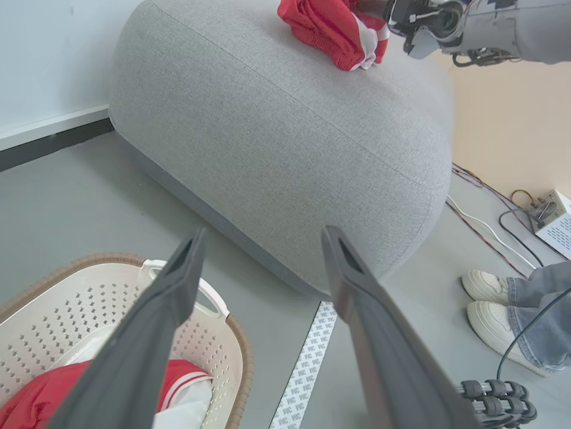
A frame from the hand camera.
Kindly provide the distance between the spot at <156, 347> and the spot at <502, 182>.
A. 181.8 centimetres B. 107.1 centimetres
A
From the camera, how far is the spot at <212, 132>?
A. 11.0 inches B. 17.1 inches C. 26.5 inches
B
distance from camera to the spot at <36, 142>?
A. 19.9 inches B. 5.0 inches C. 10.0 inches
A
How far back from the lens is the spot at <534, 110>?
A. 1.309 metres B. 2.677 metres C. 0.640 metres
A
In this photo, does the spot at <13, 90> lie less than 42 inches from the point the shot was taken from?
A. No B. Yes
B
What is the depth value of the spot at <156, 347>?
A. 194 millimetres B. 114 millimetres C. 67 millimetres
C
